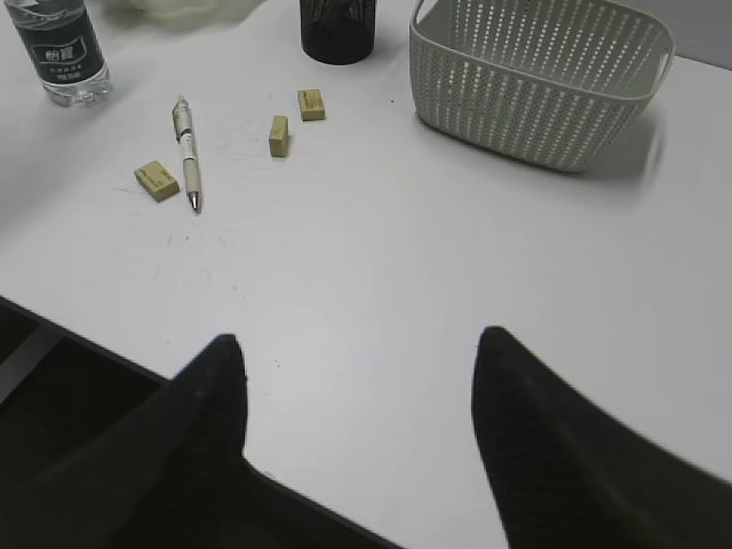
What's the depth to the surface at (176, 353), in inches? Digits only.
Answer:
14.5
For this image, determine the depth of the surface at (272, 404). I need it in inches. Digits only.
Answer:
13.7
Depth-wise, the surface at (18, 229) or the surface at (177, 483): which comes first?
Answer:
surface at (177, 483)
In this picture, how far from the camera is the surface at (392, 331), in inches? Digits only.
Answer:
15.1
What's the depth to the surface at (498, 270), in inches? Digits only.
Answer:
16.6
